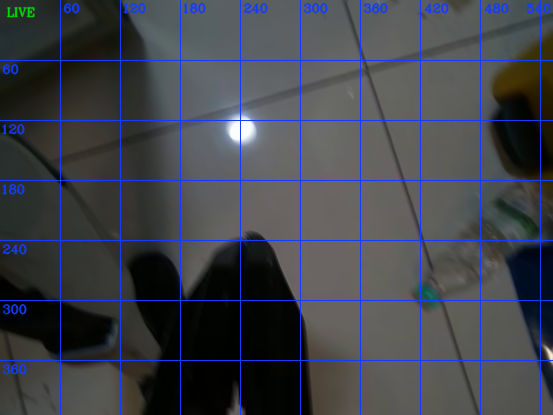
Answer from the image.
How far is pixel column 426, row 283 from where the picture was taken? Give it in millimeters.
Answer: Seen from the camera, pixel column 426, row 283 lies at a depth of 424 millimetres.
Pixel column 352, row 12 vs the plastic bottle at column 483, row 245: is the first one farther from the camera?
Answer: yes
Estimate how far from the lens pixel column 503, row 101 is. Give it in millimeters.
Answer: In this image, the depth of pixel column 503, row 101 is roughly 440 millimetres.
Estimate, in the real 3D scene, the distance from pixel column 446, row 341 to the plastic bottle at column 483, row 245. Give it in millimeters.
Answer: The estimated distance from the plastic bottle at column 483, row 245 to pixel column 446, row 341 is 130 millimetres.
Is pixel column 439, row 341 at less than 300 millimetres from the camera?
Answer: no
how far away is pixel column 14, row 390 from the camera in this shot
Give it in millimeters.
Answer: In camera coordinates, pixel column 14, row 390 has a depth of 454 millimetres.
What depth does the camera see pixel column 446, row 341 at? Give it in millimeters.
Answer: The picture puts pixel column 446, row 341 at a depth of 427 millimetres.
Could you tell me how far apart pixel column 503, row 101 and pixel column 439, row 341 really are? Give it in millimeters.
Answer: The estimated distance from pixel column 439, row 341 to pixel column 503, row 101 is 318 millimetres.
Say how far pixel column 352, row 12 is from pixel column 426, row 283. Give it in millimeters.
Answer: Pixel column 352, row 12 and pixel column 426, row 283 sit about 375 millimetres from each other.
